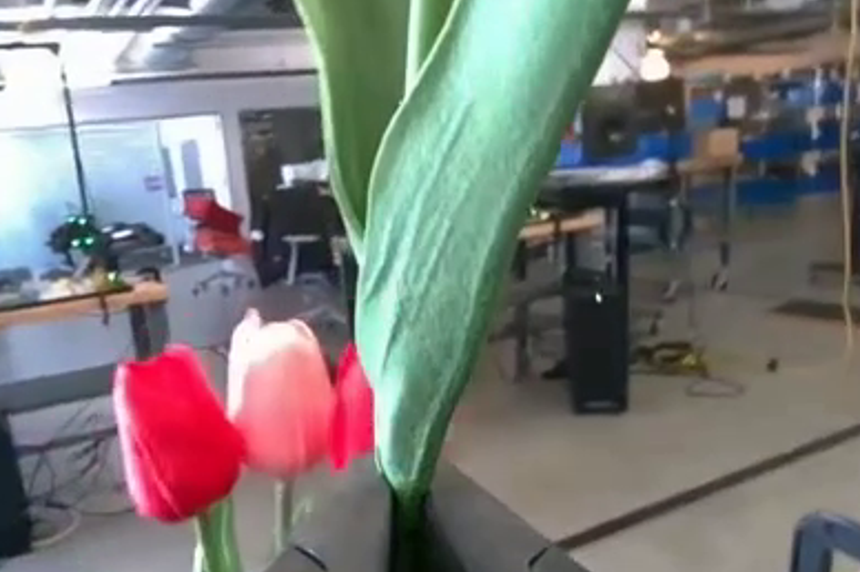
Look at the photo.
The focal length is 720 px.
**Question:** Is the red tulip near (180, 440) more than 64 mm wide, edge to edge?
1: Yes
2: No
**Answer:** 2

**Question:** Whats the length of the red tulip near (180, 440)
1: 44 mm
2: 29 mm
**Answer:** 1

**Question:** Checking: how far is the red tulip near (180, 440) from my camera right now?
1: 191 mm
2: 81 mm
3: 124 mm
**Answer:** 1

